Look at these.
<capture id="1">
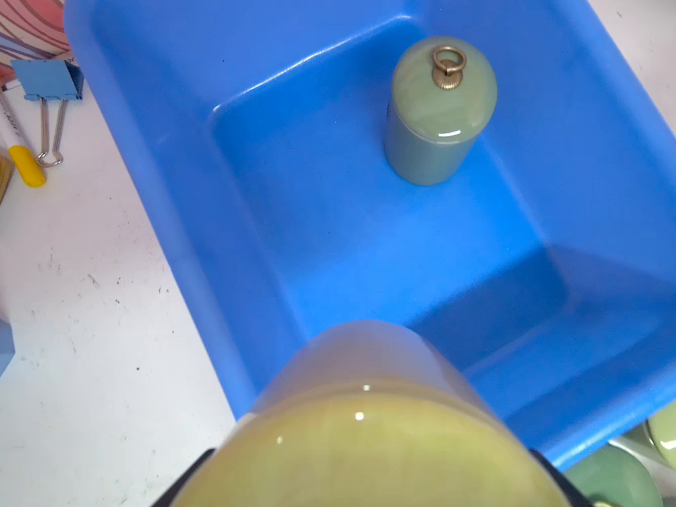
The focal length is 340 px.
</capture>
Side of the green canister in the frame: right.
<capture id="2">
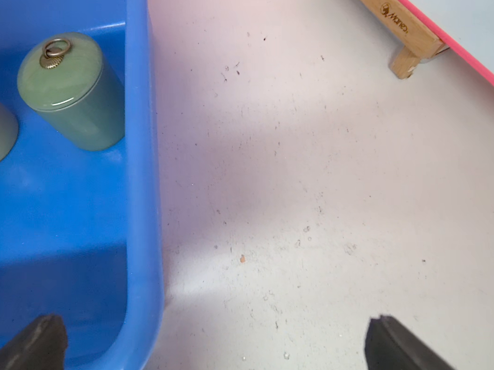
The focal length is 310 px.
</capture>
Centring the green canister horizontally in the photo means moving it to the right.
